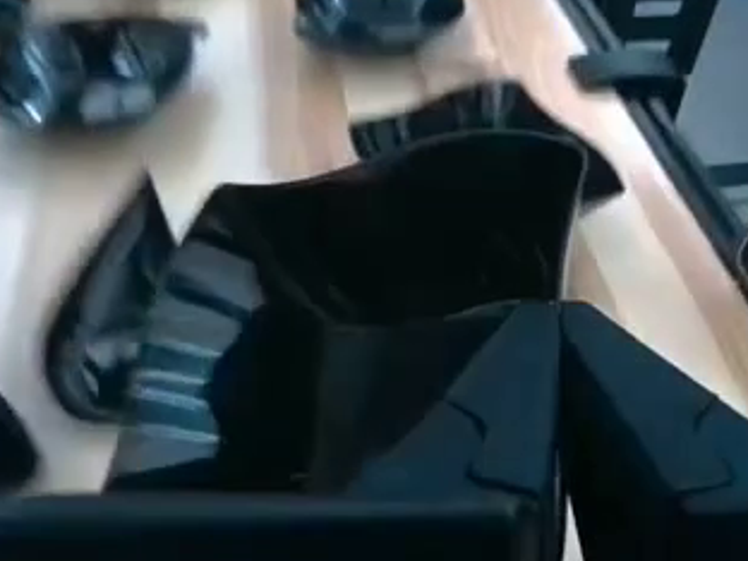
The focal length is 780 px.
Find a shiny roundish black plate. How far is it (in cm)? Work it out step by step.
Location: (372, 5)
Opposite edges: (298, 7), (463, 7)
Apparent span = 463 - 298 = 165 px
Actual span ≈ 8.7 cm
Distance = focal length × actual span / apparent span = 780 × 8.7 / 165 = 41.1 cm
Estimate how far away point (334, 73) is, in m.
0.400
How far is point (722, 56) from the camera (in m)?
2.067
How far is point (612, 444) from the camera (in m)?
0.075
